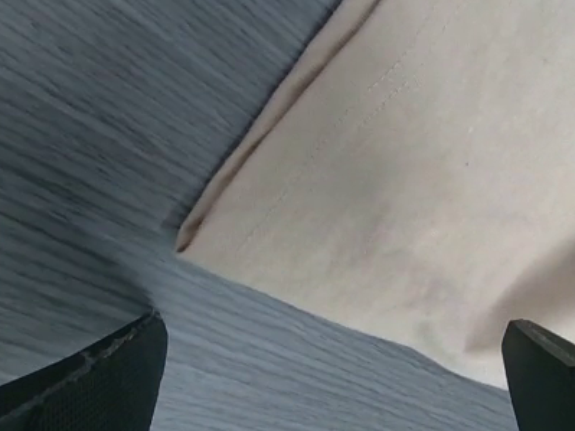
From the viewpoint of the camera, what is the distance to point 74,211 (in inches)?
5.34

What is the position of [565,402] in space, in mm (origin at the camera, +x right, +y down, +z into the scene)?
(53, 36, 101)

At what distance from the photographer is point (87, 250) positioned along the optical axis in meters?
0.14

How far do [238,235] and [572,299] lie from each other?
162 mm

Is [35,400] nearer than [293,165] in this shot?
Yes

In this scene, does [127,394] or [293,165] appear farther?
[293,165]

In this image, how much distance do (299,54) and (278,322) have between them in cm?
7.9

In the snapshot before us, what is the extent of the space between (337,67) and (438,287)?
3.57 inches

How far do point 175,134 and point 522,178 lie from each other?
0.12 meters

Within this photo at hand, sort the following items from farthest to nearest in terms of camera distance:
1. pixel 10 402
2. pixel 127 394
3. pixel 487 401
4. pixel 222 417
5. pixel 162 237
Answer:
1. pixel 487 401
2. pixel 222 417
3. pixel 162 237
4. pixel 127 394
5. pixel 10 402

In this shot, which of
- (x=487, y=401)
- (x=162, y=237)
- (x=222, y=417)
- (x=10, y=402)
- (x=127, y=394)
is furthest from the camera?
(x=487, y=401)

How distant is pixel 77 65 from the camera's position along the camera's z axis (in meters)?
0.12

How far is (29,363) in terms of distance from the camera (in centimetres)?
14.7

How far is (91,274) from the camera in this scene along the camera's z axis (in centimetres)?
14.3

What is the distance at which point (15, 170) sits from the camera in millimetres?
127

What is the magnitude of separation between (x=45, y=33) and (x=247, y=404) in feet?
0.40

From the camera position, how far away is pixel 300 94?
5.72 inches

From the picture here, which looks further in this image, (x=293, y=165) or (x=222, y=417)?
(x=222, y=417)

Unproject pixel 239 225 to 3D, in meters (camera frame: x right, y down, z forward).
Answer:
(-0.012, 0.003, 0.154)

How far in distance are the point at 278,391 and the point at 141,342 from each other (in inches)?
2.68

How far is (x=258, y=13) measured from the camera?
134mm

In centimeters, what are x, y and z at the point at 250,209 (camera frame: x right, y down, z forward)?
(-1.0, -0.1, 15.3)

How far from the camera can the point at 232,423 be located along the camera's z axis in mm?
183
